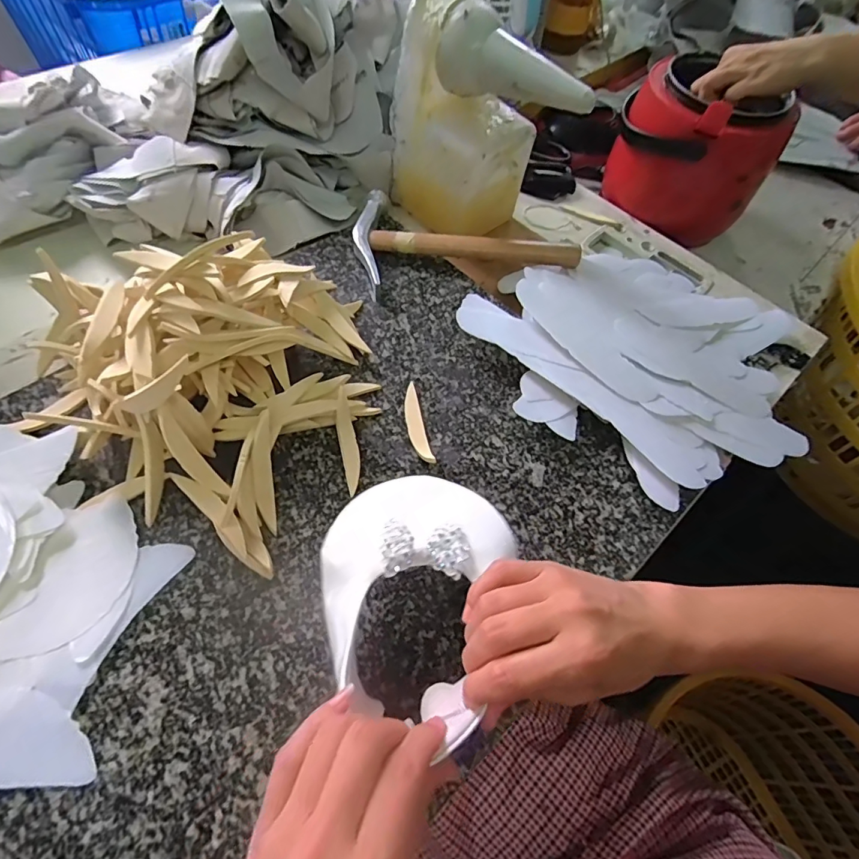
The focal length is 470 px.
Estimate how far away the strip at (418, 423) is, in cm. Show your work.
Edge pixels: (409, 383), (432, 464)
Physical size ≈ 7.2 cm
Size in the image = √((432 - 409)² + (464 - 383)²) = 84 px
Distance from the camera = focal length · physical size / size in the image = 470 · 7.2 / 84 = 40.3 cm
